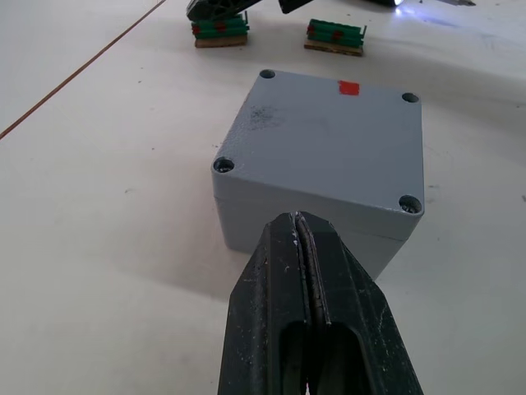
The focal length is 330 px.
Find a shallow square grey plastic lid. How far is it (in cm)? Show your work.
Position in the image: (306, 137)
Edges: (236, 120), (422, 155)
Apparent size = √((422 - 236)² + (155 - 120)²) = 189 px
Actual size ≈ 7.4 cm
Distance from the camera = focal length × actual size / apparent size = 330 × 7.4 / 189 = 12.9 cm
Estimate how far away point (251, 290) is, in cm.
6.7
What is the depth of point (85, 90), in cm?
23.8
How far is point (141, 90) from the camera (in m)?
0.238
